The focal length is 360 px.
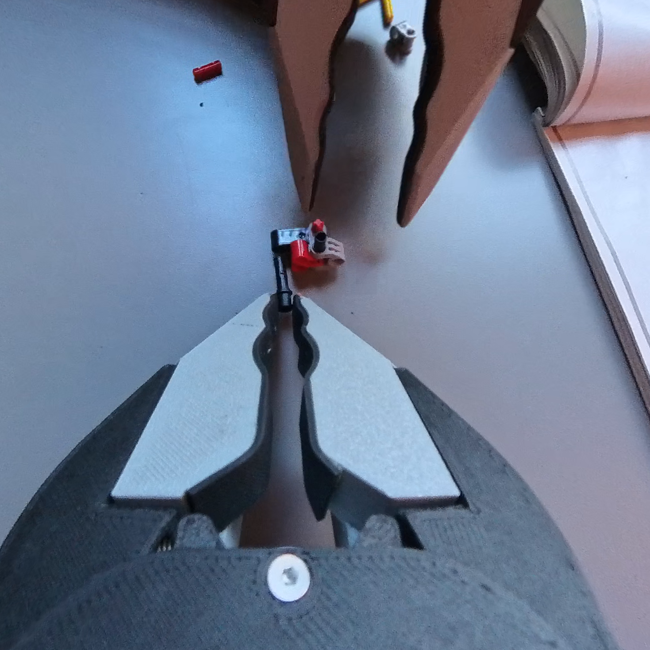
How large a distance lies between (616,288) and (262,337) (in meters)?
0.17

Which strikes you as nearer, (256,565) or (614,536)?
(256,565)

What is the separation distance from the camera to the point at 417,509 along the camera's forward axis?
0.213 feet

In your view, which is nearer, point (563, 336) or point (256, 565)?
point (256, 565)

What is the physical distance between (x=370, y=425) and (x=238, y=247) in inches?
4.45

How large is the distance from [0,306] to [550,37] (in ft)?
0.93

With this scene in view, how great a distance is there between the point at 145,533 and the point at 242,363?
0.154 feet

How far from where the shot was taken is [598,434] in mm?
162

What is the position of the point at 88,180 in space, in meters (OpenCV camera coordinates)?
(-0.114, -0.069, 0.160)

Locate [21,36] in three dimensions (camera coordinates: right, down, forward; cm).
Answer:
(-16.4, -15.4, 17.7)

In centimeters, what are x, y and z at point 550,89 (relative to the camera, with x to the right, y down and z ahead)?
(10.9, -11.6, 19.4)

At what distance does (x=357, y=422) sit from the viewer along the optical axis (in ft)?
0.26

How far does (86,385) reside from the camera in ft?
0.44

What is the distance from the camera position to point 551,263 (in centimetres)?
18.3

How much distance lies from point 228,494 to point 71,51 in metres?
0.24

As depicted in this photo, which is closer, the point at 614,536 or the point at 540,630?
the point at 540,630

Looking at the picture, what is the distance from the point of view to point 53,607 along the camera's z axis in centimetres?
4.5

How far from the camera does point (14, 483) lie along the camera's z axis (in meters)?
0.12

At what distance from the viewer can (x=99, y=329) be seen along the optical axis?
0.14 m

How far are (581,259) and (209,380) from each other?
185 millimetres

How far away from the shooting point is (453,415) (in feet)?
0.28
